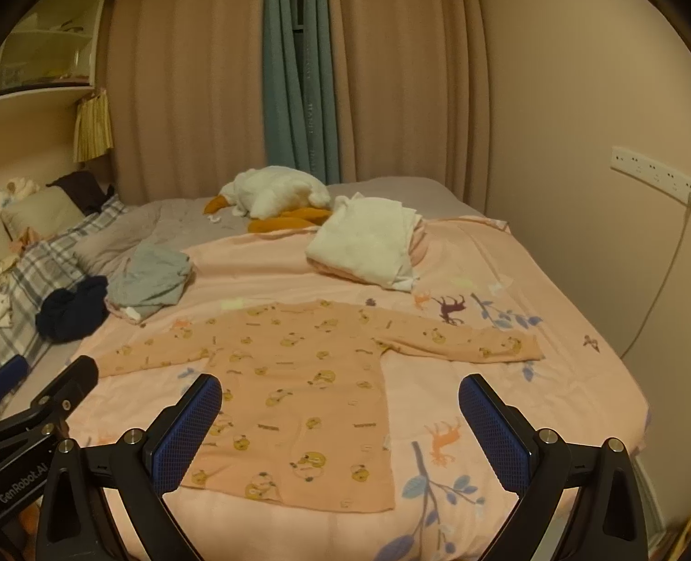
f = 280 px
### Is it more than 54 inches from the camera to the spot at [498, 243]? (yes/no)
No

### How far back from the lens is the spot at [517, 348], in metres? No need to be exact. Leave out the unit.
0.46

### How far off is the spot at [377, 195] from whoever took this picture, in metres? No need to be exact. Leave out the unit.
1.21

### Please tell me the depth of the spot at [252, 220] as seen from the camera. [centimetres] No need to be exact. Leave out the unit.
89

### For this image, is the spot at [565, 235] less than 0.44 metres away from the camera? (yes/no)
No

